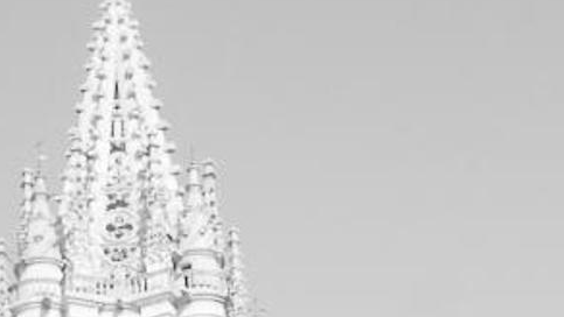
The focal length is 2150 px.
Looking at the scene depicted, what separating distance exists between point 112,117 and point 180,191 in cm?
387

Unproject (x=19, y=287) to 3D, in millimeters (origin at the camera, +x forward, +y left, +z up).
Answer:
(61912, 7594, -3730)

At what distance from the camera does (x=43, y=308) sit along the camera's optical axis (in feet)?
200

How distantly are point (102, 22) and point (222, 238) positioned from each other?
9.89 metres

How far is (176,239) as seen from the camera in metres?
63.6

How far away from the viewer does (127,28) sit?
70419mm

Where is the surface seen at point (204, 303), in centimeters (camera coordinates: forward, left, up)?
(6151, 221, -417)

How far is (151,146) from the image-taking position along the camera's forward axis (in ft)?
218

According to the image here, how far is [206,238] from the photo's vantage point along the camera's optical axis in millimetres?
63142

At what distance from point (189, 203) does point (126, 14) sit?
9.38 meters

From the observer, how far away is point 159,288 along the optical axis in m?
61.0

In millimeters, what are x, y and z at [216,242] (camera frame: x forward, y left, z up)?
(63961, 1948, -2523)

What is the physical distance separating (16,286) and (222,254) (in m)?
6.37

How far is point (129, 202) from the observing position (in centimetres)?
6471

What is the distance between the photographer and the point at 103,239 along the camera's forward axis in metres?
63.5

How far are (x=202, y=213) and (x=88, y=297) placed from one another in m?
4.88

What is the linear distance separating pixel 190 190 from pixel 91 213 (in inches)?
126

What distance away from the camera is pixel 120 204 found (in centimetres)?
6465
